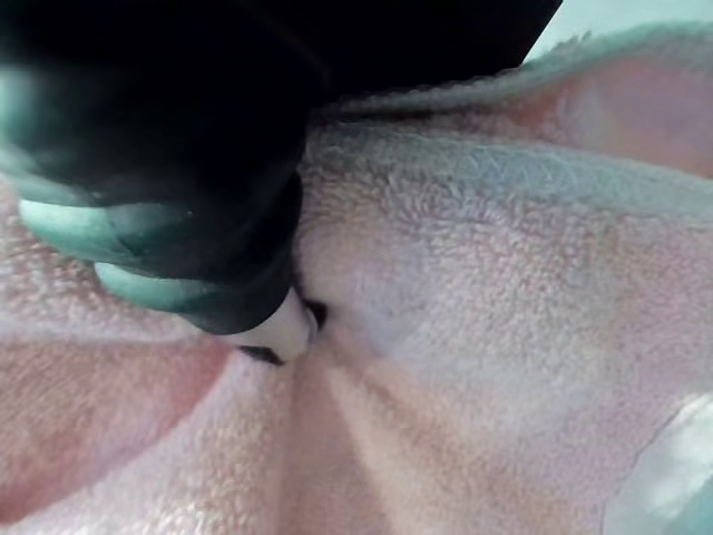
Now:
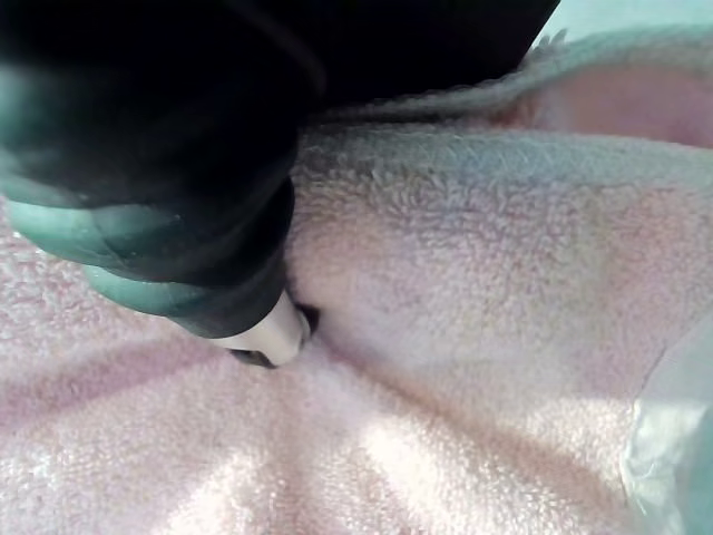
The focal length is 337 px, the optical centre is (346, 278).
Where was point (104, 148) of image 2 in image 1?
on the gripper
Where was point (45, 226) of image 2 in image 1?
on the gripper
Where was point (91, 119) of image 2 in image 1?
on the gripper
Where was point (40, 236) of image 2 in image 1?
on the gripper
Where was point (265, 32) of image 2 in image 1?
on the gripper
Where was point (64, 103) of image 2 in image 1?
on the gripper
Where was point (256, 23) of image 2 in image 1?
on the gripper
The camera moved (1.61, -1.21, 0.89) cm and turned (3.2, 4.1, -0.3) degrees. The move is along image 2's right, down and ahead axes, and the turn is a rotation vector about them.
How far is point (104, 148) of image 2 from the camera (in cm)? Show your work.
Same point in image 1: it moves with the camera, so can't triangulate
Depth ≈ 3.9 cm
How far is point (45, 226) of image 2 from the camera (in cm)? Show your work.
Same point in image 1: it moves with the camera, so can't triangulate
Depth ≈ 5.0 cm
